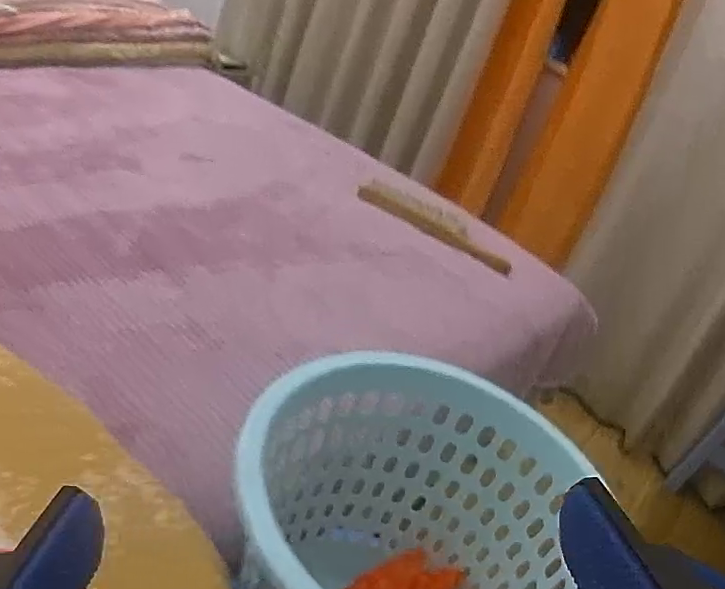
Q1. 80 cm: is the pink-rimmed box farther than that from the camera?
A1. I don't see the pink-rimmed box anywhere in the frame.

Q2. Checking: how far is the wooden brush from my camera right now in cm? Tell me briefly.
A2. Estimated at 115.5 cm.

